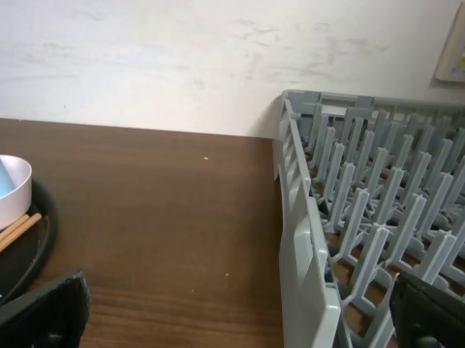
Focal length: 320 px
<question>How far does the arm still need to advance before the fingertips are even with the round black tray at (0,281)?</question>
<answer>15.0 centimeters</answer>
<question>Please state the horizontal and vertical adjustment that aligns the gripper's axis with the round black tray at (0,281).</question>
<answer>22.2 centimeters left / 14.4 centimeters down</answer>
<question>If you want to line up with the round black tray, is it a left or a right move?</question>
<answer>Left</answer>
